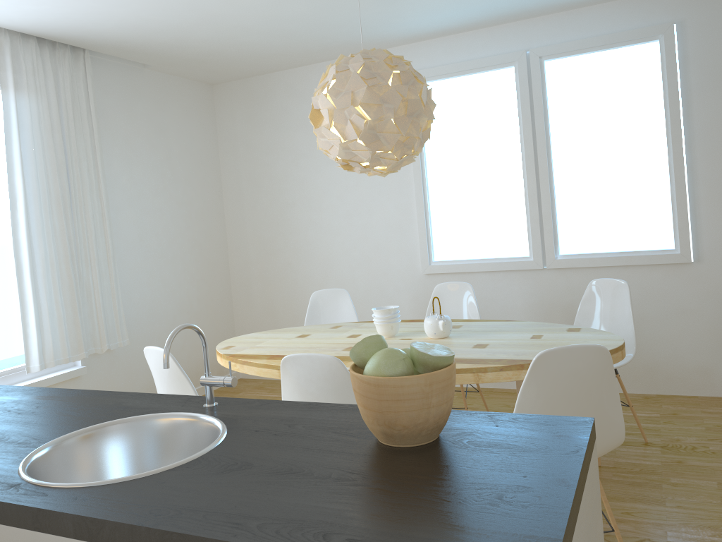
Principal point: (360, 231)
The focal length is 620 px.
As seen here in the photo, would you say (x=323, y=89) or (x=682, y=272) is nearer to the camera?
(x=323, y=89)

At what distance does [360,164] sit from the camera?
307 centimetres

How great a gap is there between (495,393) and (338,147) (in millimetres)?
2520

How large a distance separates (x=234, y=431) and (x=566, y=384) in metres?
1.21

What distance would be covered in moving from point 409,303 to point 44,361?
2625 millimetres

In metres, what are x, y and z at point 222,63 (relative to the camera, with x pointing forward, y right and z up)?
(5.00, -1.11, 1.34)

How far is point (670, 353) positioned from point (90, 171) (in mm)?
4159

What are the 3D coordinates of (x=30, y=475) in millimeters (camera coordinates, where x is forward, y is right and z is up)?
(1224, -648, -478)

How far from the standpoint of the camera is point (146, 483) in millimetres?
1087

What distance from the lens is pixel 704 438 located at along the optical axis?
3.45 metres

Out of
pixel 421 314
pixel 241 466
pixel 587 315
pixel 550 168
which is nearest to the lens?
pixel 241 466

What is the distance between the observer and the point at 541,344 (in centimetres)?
288

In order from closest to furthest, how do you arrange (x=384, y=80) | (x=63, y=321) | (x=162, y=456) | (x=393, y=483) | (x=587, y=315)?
1. (x=393, y=483)
2. (x=162, y=456)
3. (x=384, y=80)
4. (x=587, y=315)
5. (x=63, y=321)

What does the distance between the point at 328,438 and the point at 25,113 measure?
354 centimetres

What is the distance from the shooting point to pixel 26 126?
3.90 metres

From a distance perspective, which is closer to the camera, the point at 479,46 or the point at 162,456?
the point at 162,456

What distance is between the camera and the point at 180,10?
12.2 feet

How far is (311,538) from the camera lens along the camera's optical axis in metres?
0.85

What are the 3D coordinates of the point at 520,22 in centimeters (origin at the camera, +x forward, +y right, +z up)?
(452, 116, 152)

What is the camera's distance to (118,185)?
4618 mm

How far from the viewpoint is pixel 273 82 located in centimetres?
543

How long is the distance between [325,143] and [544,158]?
2.03m
